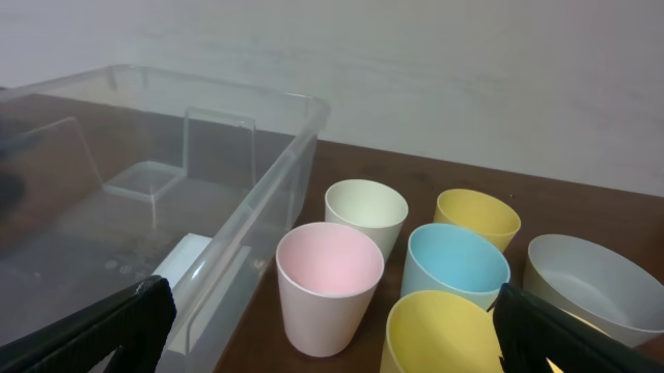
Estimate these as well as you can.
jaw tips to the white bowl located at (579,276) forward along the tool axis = 222 mm.
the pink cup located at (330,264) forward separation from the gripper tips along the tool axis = 158 mm.
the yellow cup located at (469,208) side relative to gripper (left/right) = Right.
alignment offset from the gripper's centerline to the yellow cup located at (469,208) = Right by 145 mm, down by 97 mm.
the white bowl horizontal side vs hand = Right.
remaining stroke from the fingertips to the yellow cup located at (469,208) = 239 mm.
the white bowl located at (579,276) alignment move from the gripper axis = Right by 274 mm, down by 172 mm.
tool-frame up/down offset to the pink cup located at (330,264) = Down by 108 mm.
